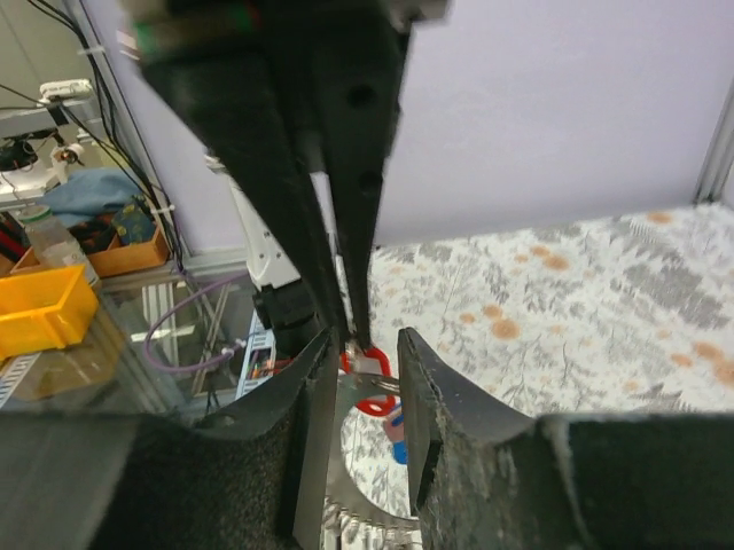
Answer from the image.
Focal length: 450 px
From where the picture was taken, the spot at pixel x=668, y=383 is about 517 mm away.
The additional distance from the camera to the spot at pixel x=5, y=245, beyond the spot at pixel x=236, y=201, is 1016 mm.
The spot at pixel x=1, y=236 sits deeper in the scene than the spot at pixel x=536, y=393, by 935 mm.
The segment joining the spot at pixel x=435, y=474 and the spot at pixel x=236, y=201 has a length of 424 mm.
